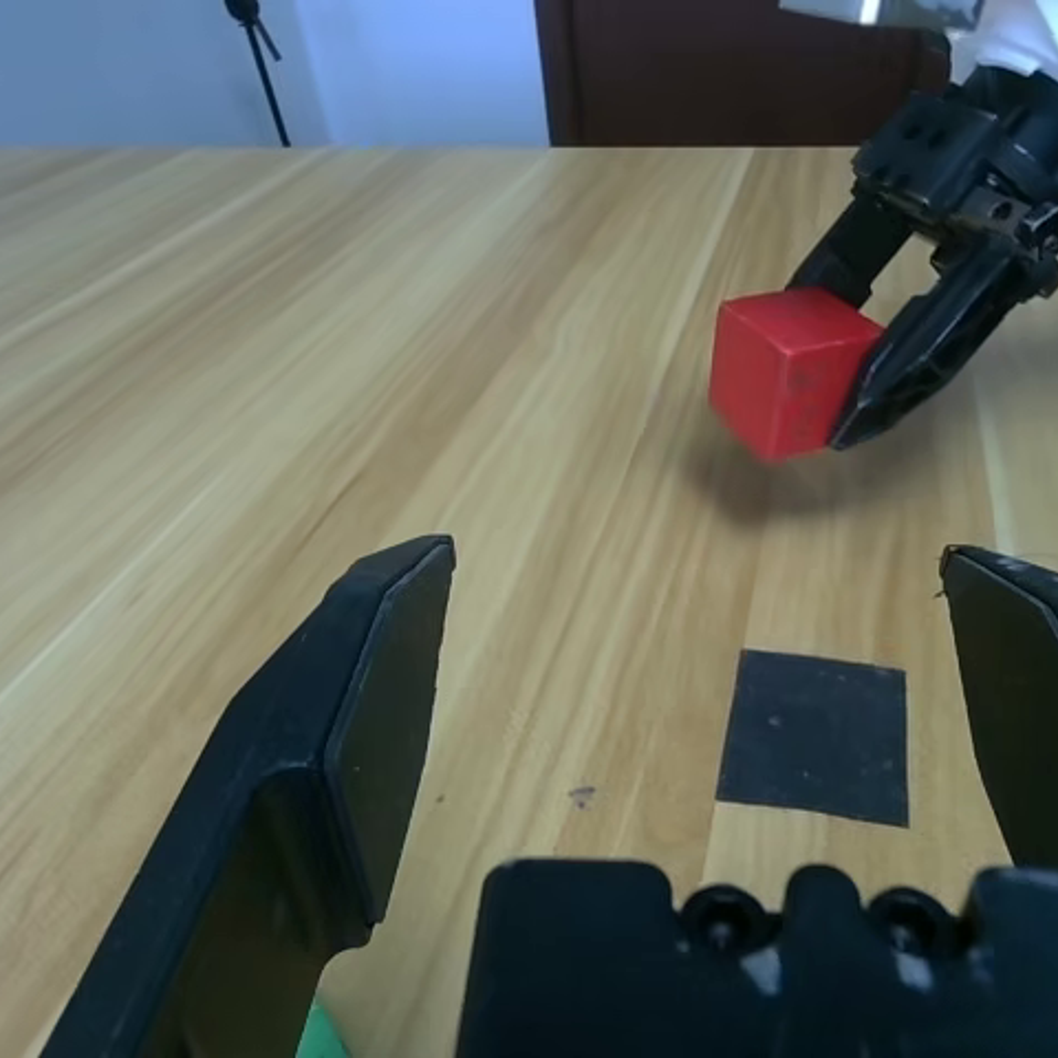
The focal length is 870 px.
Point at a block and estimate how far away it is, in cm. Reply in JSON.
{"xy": [794, 371], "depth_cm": 26.9}
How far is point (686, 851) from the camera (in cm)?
21.5
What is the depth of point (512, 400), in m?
0.404
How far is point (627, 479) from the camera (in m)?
0.347
